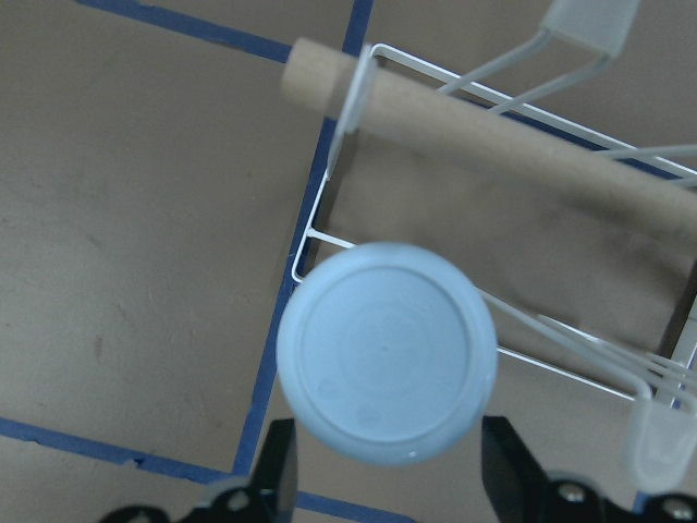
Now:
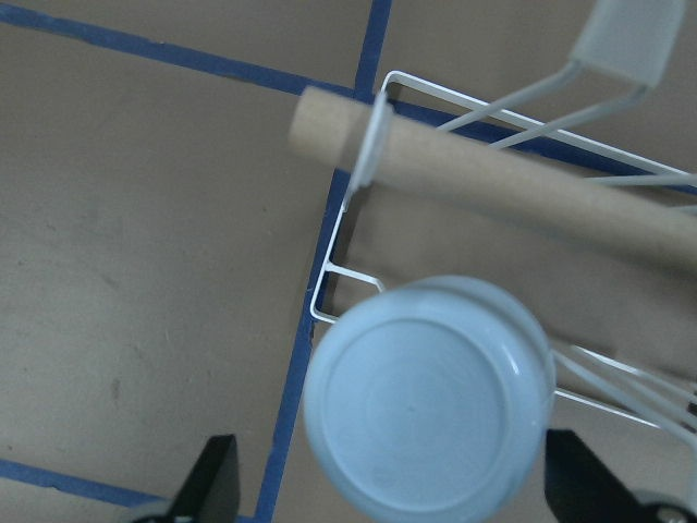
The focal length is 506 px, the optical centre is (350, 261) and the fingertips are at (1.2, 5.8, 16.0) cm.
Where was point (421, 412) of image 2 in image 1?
[393, 351]
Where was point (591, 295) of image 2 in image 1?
[559, 267]
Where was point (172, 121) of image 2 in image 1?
[160, 84]
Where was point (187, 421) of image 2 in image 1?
[169, 378]
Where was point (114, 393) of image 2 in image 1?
[97, 351]
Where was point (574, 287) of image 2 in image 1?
[543, 259]
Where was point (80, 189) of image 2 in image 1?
[66, 148]
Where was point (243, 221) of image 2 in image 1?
[228, 186]
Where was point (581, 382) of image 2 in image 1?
[544, 345]
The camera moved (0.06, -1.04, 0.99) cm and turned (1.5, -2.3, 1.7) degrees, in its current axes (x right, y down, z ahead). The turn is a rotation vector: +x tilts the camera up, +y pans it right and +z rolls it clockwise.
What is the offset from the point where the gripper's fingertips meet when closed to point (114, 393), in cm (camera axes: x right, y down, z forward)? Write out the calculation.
In image 1: (97, 351)
Lens distortion: small
With the camera's turn undone = (97, 351) rotated by (-1.5, 2.3, -1.7) degrees = (124, 370)
Disparity in y = 370 − 393 = -23 px
Pixels from centre = 370 − 261 = 109 px
Depth = (focal length × move down − pixels from centre × move ahead) / disparity = (506 × (-1.04) − 109 × 0.99) / (-23) = (-526.24 − 107.91) / (-23) = -634.15 / (-23) = 27.6 cm
Right of the camera = (x − centre x) × depth / focal length = (114 − 350) × 27.6 / 506 = -12.9 cm
Down from the camera = (y − centre y) × depth / focal length = (393 − 261) × 27.6 / 506 = 7.2 cm
Offset = (right, down, depth) − fingertips = (-12.9, 7.2, 27.6) − (1.2, 5.8, 16.0) = (-14.1, 1.4, 11.6) cm
Would closing now pinch that exact spot? no
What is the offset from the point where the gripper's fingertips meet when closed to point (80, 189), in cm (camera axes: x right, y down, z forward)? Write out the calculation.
In image 1: (66, 148)
Lens distortion: small
With the camera's turn undone = (66, 148) rotated by (-1.5, 2.3, -1.7) degrees = (91, 172)
Disparity in y = 172 − 189 = -17 px
Pixels from centre = 172 − 261 = -89 px
Depth = (focal length × move down − pixels from centre × move ahead) / disparity = (506 × (-1.04) − (-89) × 0.99) / (-17) = (-526.24 − (-88.11)) / (-17) = -438.13 / (-17) = 25.8 cm
Right of the camera = (x − centre x) × depth / focal length = (80 − 350) × 25.8 / 506 = -13.8 cm
Down from the camera = (y − centre y) × depth / focal length = (189 − 261) × 25.8 / 506 = -3.7 cm
Offset = (right, down, depth) − fingertips = (-13.8, -3.7, 25.8) − (1.2, 5.8, 16.0) = (-15.0, -9.5, 9.8) cm
Would closing now pinch that exact spot? no
